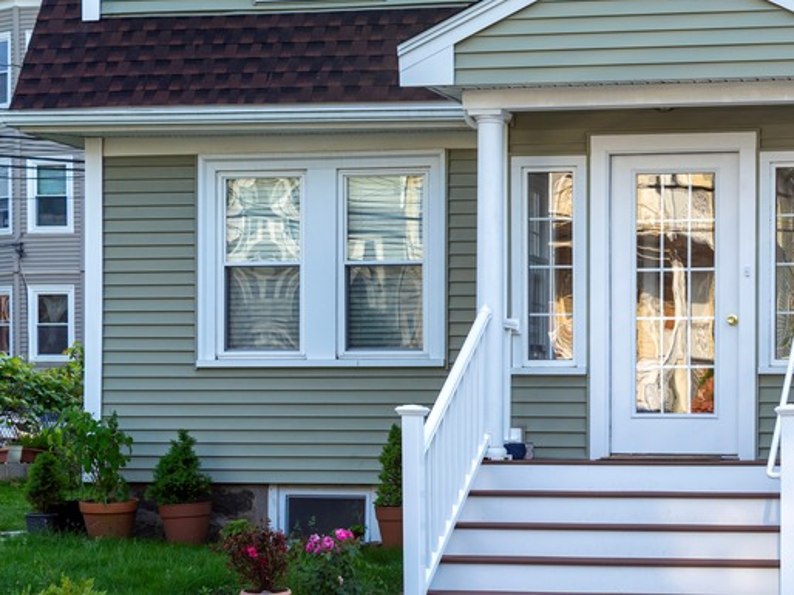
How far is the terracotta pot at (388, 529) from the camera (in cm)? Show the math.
Endpoints: (389, 506), (388, 547)
Physical span ≈ 27.3 cm
Span in the image = √((389 − 388)² + (547 − 506)²) = 41 px
Focal length ≈ 1640 px
Depth = focal length × physical span / span in the image = 1640 × 27.3 / 41 = 1092.0 cm
